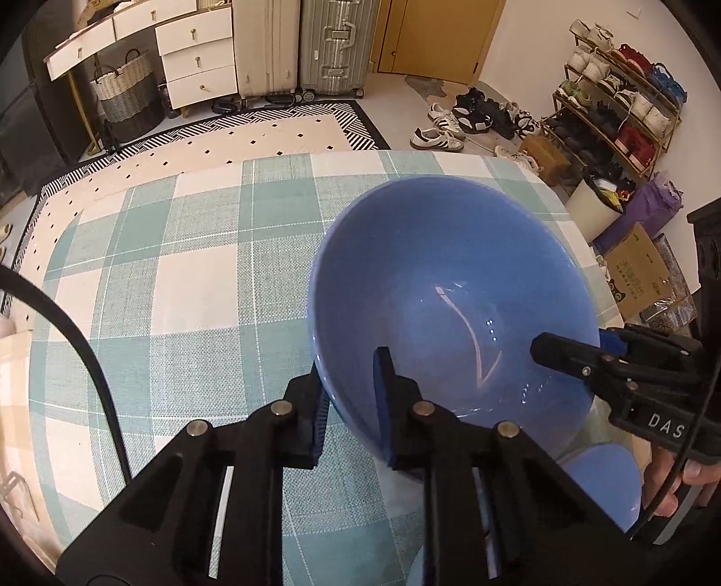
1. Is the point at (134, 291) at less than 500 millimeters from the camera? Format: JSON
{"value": true}
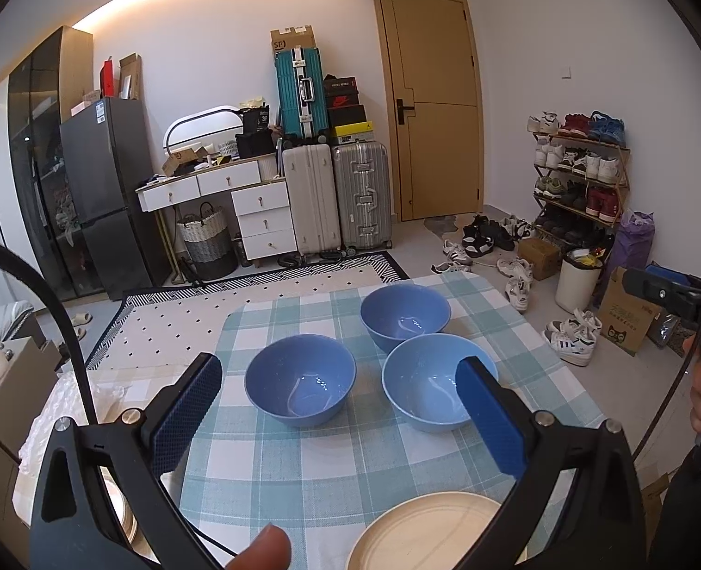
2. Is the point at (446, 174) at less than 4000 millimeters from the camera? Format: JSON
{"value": true}
